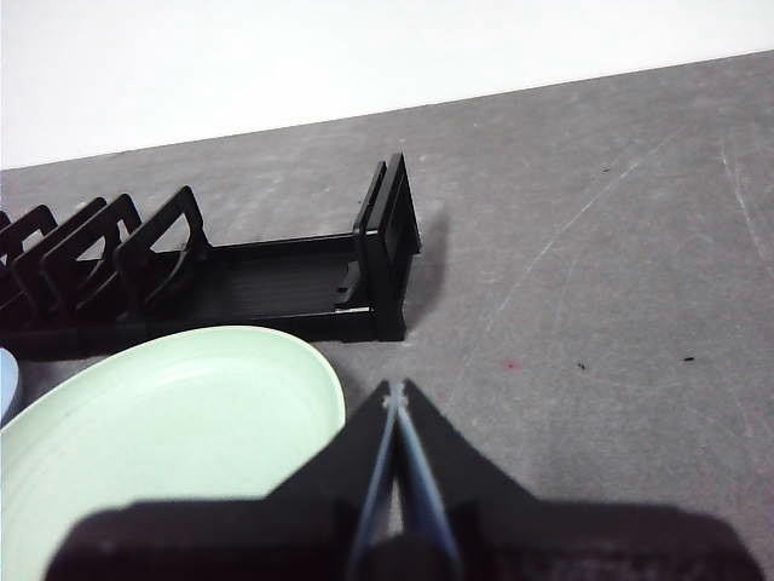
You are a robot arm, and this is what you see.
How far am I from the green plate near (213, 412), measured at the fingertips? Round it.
22 cm.
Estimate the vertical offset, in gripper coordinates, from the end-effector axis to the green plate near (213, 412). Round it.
11 cm down.
